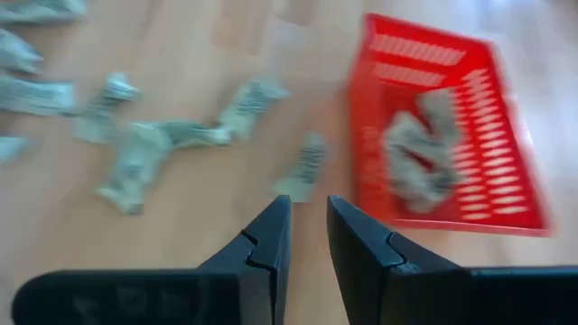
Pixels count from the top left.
> Suppose the picture is mirrored left-to-right. Is the stray packet at pixel [264, 90] then to the left or right of the crinkled packet at pixel [41, 98]?
left
> Suppose the stray packet at pixel [264, 90] stays put and the crinkled packet at pixel [41, 98] is blown toward it. Would the crinkled packet at pixel [41, 98] drift to the right in the photo?
yes
> To drop the red basket at pixel [416, 59] out of the shot soonest, which way should the camera pan, left or right?
left
